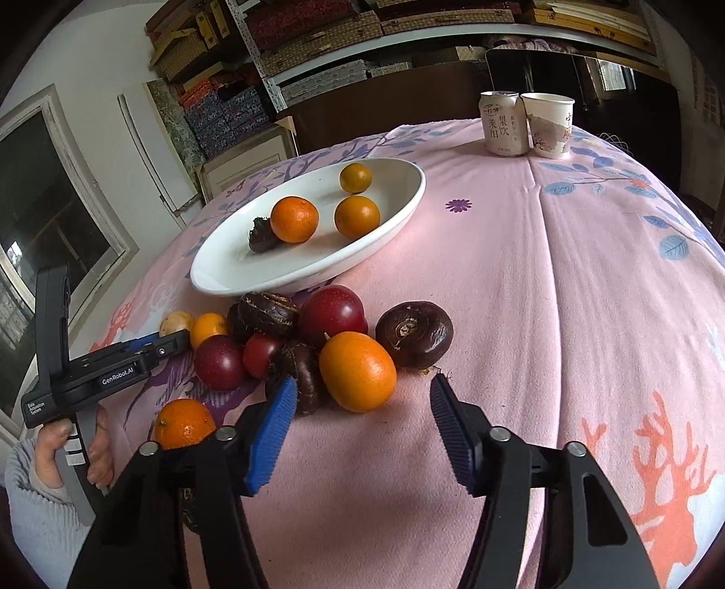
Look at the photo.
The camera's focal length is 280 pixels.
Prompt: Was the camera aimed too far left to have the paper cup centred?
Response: yes

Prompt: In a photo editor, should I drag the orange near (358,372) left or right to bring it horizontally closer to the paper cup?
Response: right

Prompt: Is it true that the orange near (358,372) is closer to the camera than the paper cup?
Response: yes

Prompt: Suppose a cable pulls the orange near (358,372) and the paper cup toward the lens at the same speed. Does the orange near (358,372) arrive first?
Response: yes

